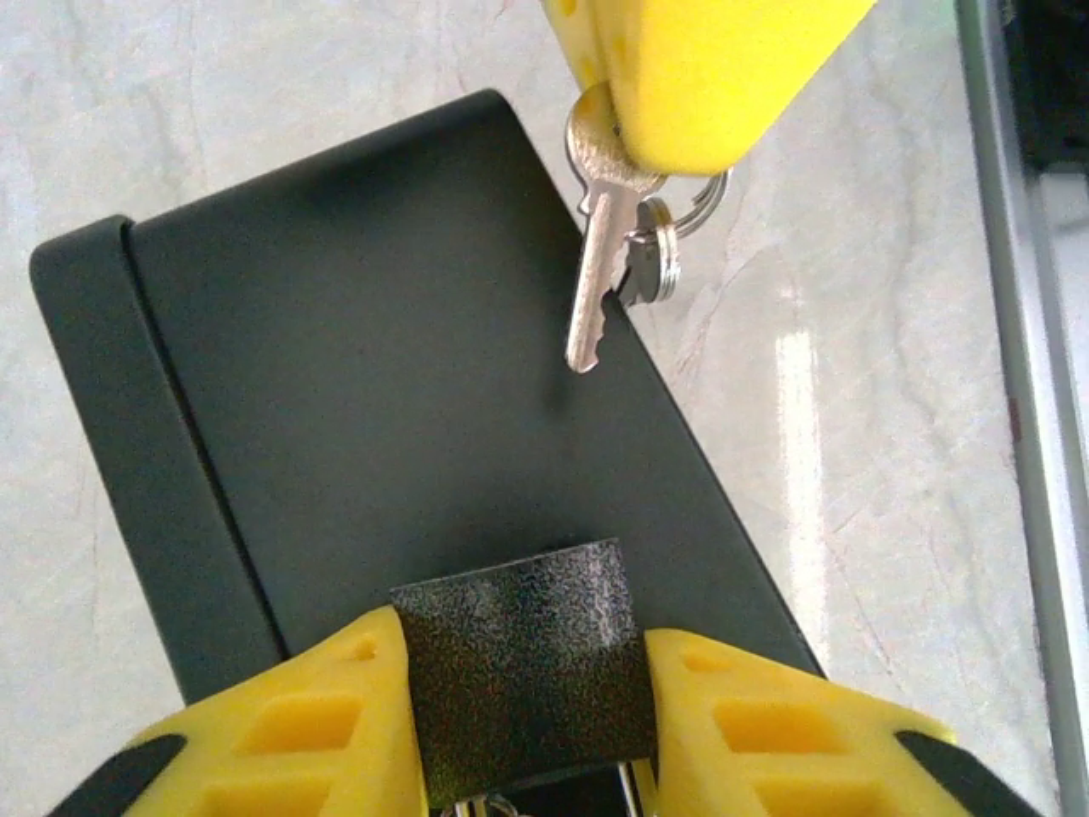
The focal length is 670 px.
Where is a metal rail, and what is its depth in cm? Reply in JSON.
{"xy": [1021, 341], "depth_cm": 29.6}
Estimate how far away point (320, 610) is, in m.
0.094
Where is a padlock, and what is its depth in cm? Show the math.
Pixel: (519, 654)
Edges: (501, 565), (548, 773)
Size in the image = √((548 - 501)² + (773 - 565)²) = 213 px
True size ≈ 2.5 cm
Distance = focal length · true size / size in the image = 670 · 2.5 / 213 = 7.9 cm
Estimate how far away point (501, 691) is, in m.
0.081
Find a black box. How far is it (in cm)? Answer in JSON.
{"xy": [376, 392], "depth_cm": 10.4}
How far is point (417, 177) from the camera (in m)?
0.114
